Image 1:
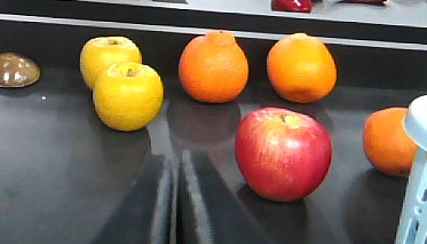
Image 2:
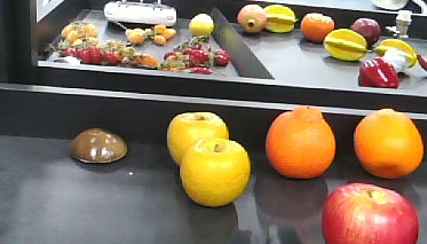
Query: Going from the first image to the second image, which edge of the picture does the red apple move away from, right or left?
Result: left
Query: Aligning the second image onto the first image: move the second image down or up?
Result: up
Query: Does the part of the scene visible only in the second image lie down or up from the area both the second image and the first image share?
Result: up
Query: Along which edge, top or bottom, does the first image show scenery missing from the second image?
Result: bottom
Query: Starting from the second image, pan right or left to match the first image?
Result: right
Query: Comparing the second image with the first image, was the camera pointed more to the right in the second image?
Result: no
